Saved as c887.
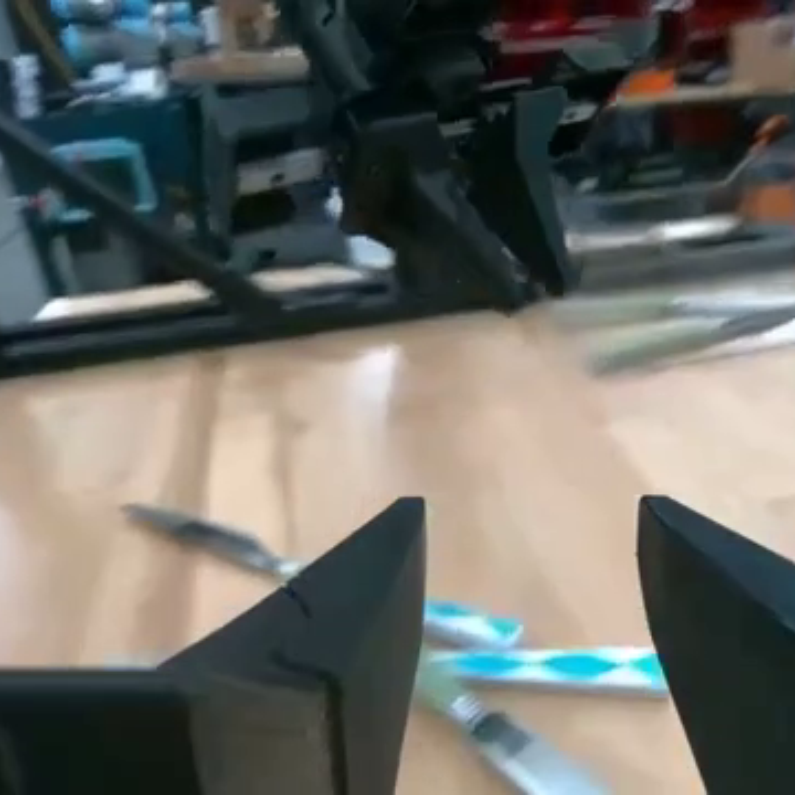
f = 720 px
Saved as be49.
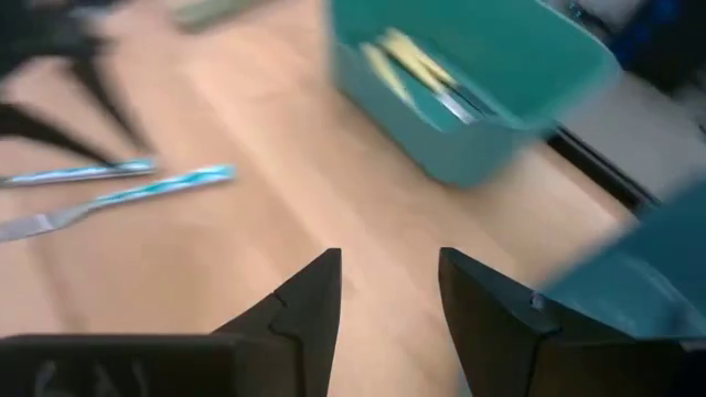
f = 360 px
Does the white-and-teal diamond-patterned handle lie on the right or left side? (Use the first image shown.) Right.
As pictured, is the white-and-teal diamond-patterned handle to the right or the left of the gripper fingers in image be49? Left.
